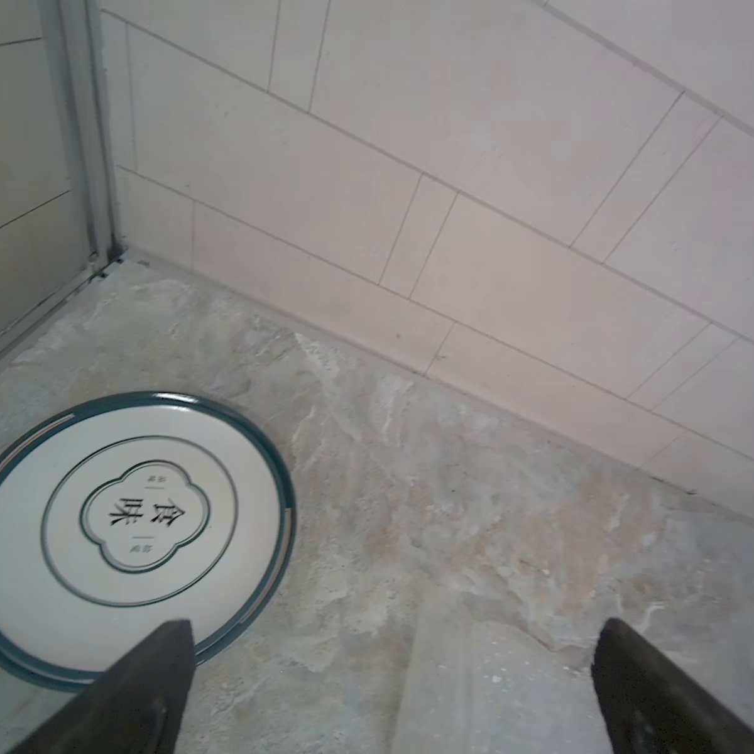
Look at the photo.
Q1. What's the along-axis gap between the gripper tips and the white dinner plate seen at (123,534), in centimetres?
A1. 14.3 cm.

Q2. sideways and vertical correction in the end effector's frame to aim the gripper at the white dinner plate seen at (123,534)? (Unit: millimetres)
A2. Left by 181 mm and down by 118 mm.

